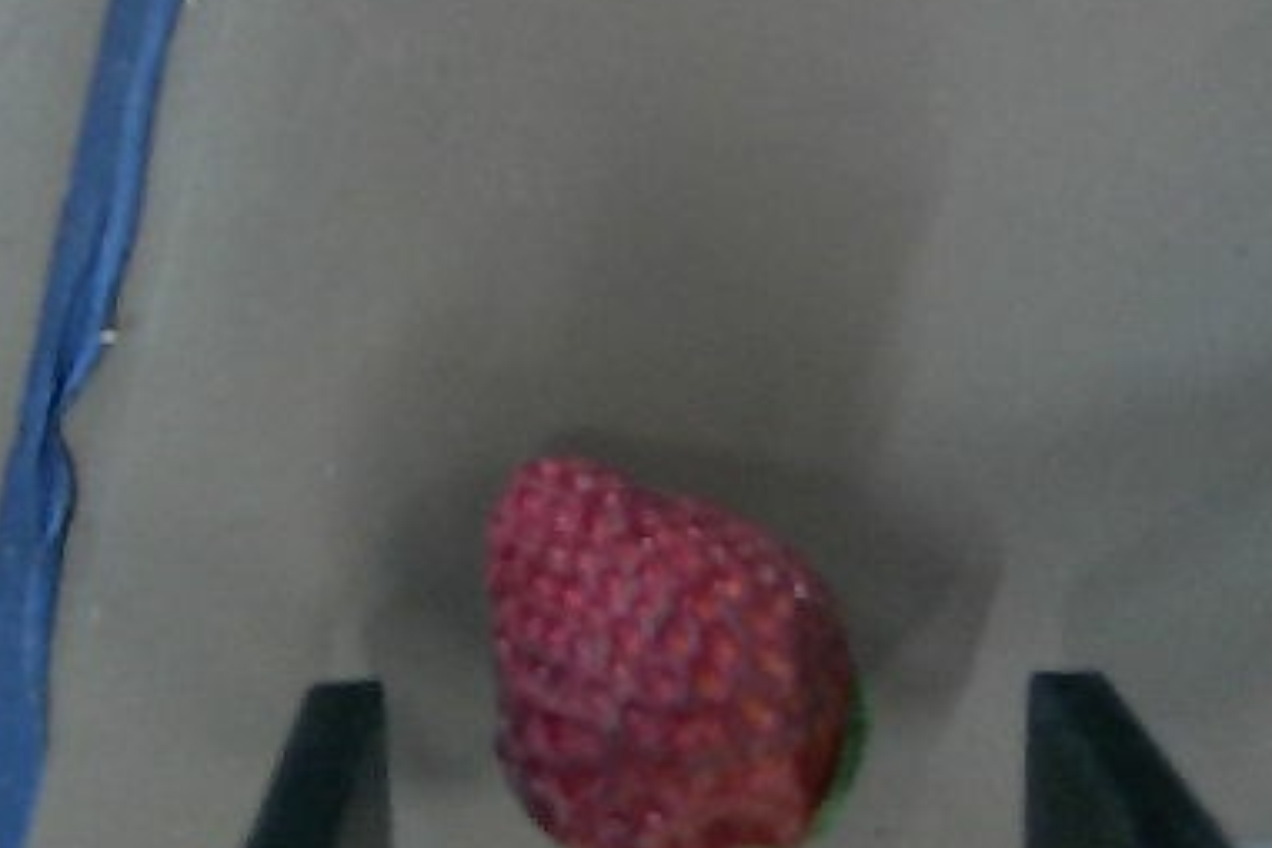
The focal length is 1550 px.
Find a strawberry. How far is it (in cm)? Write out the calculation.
Pixel: (672, 666)
Edge pixels: (499, 679), (853, 679)
Span in the image = 853 - 499 = 354 px
Real span: about 3.0 cm
Depth = focal length * real span / span in the image = 1550 * 3.0 / 354 = 13.1 cm
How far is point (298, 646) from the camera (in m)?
0.154
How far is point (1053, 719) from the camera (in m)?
0.144
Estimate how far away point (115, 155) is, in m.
0.135
